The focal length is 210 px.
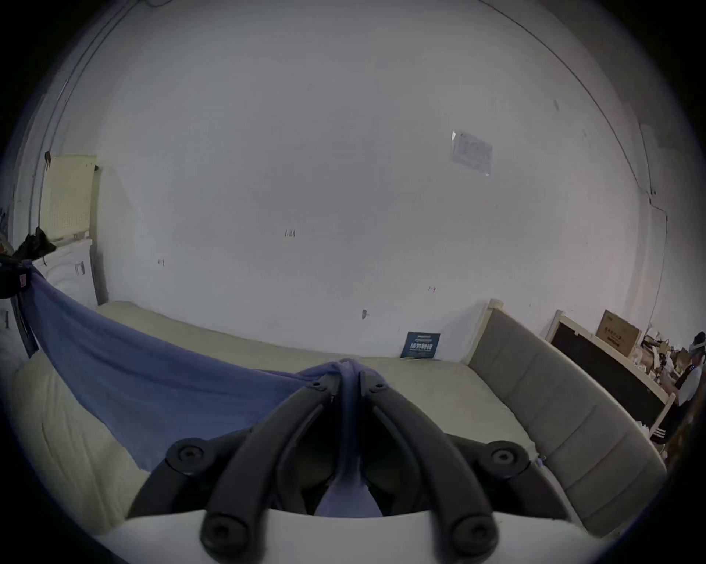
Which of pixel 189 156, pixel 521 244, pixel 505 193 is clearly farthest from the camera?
pixel 521 244

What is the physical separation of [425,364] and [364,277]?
48.9cm

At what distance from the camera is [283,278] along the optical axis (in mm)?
778

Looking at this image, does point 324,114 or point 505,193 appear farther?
point 505,193

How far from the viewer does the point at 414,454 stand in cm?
4.6

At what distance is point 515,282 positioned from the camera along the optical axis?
2.946ft

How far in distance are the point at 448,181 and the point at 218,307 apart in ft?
3.595

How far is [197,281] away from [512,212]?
148.1 cm

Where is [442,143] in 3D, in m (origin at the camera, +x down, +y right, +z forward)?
(-0.559, 0.358, 0.671)

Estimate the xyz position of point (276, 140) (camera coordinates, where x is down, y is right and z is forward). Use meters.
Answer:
(-0.522, -0.280, 0.618)

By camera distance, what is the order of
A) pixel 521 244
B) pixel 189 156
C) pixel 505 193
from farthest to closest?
pixel 521 244 → pixel 505 193 → pixel 189 156

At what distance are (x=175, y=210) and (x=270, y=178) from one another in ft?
1.518

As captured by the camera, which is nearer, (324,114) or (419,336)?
(324,114)

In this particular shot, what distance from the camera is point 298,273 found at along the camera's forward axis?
0.778 m

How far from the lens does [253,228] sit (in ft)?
2.329

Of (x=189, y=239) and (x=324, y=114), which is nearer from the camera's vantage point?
(x=324, y=114)

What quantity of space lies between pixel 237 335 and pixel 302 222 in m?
0.574

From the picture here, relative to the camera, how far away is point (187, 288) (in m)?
0.743

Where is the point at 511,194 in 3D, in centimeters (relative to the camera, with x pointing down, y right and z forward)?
(-42.5, 76.0, 75.5)

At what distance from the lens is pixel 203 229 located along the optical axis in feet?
2.243

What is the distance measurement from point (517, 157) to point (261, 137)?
1167mm

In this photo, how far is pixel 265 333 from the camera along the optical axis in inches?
32.96

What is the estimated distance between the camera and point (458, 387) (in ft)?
2.332
